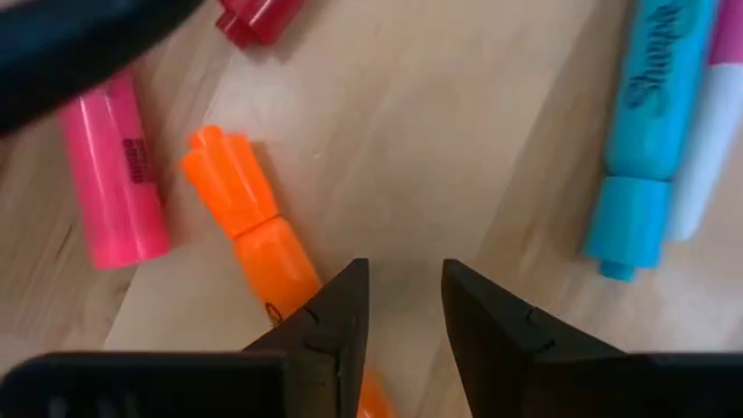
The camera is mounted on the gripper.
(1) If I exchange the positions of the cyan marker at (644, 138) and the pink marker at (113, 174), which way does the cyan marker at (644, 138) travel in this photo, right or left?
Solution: Left
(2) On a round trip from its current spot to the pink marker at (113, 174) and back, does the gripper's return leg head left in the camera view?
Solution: No
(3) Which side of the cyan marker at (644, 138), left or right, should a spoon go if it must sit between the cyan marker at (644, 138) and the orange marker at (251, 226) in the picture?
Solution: Left
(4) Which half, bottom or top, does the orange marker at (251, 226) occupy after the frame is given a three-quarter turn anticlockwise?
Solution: Top
